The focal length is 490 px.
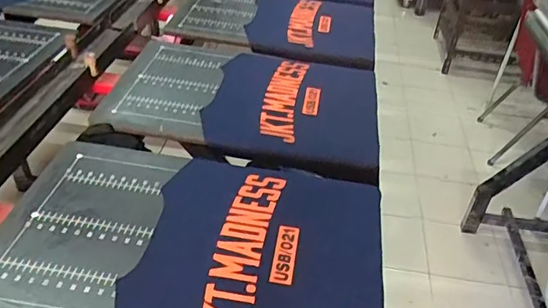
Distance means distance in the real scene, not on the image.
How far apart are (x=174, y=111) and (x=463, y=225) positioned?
1567 millimetres

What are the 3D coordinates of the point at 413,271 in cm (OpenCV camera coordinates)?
(59.9, 50.4, 207.8)

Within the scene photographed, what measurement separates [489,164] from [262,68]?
1.825 meters

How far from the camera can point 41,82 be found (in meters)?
1.184

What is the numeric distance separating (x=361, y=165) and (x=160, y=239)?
0.444 metres

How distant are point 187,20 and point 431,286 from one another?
4.766ft

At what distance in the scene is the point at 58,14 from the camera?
1.554m

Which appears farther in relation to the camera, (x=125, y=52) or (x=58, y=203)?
(x=125, y=52)

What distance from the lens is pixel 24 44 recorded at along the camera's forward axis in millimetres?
1336

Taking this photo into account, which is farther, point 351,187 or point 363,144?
point 363,144

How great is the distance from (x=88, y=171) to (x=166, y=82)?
37.4 cm

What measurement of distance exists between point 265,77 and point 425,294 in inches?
49.65

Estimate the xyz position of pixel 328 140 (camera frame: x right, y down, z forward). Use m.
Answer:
(0.121, -0.029, 1.091)

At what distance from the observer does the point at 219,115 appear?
110.7 cm

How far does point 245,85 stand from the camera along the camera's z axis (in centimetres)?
122.9

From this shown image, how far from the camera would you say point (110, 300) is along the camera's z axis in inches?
27.04

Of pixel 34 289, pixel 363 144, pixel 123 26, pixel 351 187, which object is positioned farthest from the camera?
pixel 123 26

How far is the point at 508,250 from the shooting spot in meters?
2.186

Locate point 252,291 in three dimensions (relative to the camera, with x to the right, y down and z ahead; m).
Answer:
(-0.031, 0.200, 0.708)

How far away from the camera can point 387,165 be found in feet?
8.714

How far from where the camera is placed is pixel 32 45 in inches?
52.12

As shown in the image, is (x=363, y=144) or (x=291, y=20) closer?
(x=363, y=144)

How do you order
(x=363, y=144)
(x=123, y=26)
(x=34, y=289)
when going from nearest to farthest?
1. (x=34, y=289)
2. (x=363, y=144)
3. (x=123, y=26)
